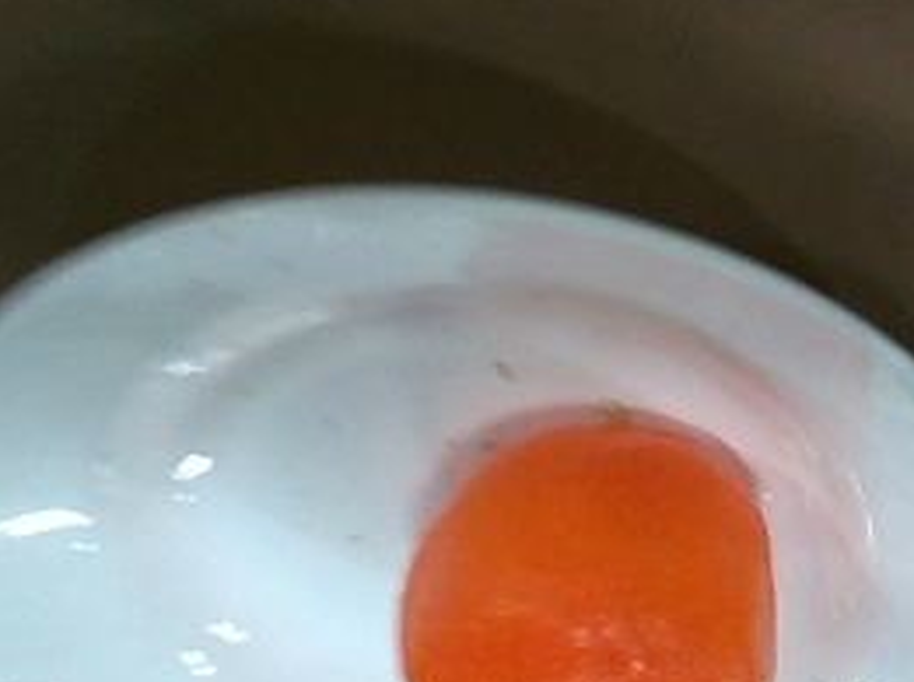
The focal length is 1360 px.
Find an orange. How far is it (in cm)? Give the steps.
Location: (593, 610)
Opposite edges: (400, 610), (775, 610)
Apparent span = 775 - 400 = 375 px
Real span ≈ 7.0 cm
Depth = focal length * real span / apparent span = 1360 * 7.0 / 375 = 25.4 cm
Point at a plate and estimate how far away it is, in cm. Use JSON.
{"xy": [187, 519], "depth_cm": 29.5}
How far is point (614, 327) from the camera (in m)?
0.249
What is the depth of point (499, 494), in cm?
25.8
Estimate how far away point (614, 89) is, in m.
0.232
